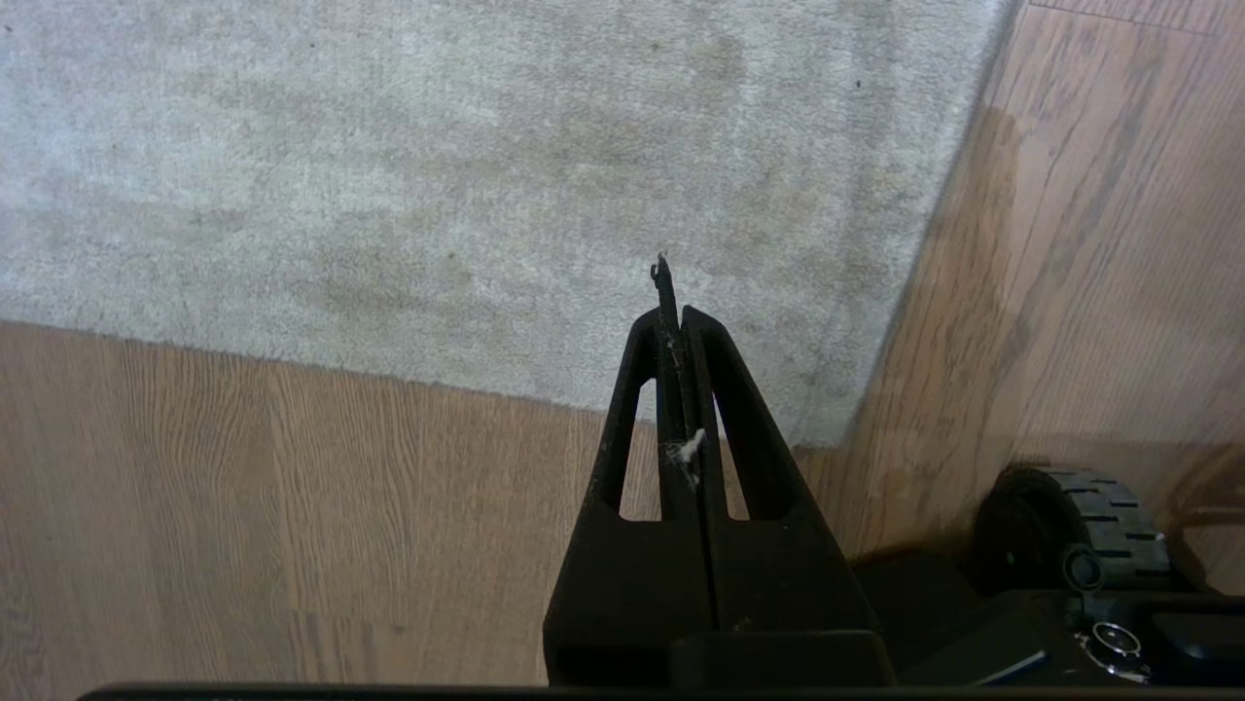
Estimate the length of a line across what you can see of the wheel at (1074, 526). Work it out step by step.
Physical size ~ 13.7 cm
Opposite edges: (974, 528), (1153, 526)
Apparent size = sqrt((1153 - 974)**2 + (528 - 526)**2) = 179 px
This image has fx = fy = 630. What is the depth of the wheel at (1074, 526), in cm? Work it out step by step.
Distance from the camera = focal length * physical size / apparent size = 630 * 13.7 / 179 = 48.2 cm
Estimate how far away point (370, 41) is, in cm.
41.6
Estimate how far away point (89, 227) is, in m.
0.483
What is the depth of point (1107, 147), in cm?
43.7
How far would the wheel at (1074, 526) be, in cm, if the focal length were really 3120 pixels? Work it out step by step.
Distance from the camera = focal length * physical size / apparent size = 3120 * 13.7 / 179 = 238.8 cm
